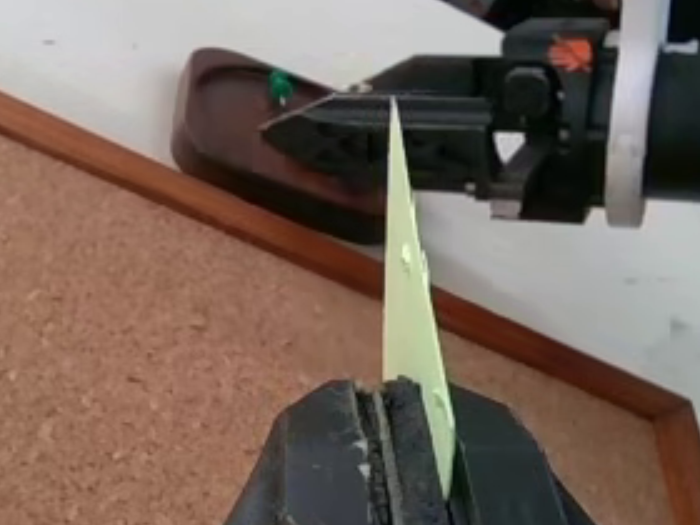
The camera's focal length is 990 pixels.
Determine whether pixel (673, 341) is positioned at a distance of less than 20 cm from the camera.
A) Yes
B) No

B

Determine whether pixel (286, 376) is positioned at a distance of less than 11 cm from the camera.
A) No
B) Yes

A

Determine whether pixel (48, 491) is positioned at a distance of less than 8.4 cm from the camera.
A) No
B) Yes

A

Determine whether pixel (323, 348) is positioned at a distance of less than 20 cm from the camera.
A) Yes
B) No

B

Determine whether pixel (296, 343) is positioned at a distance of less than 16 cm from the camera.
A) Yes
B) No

B

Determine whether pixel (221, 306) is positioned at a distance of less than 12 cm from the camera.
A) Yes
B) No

B

